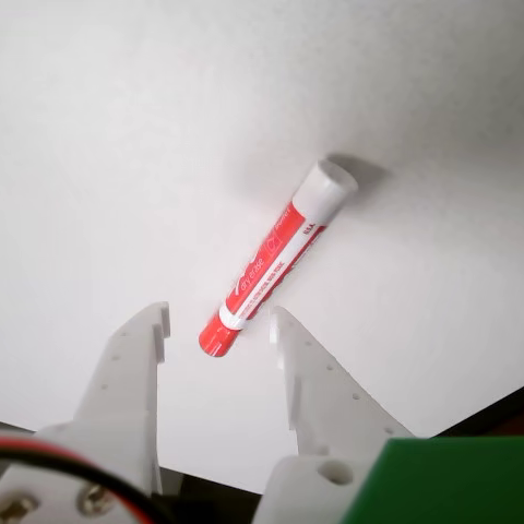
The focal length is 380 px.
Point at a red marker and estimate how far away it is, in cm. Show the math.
Position in the image: (276, 258)
Edge pixels: (259, 248), (289, 272)
Span in pixels = sqrt((289 - 259)^2 + (272 - 248)^2) = 38 px
Actual span ≈ 1.7 cm
Depth = focal length * actual span / span in pixels = 380 * 1.7 / 38 = 17.0 cm
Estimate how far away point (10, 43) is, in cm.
13.3
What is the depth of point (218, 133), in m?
0.148
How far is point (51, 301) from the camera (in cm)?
22.7
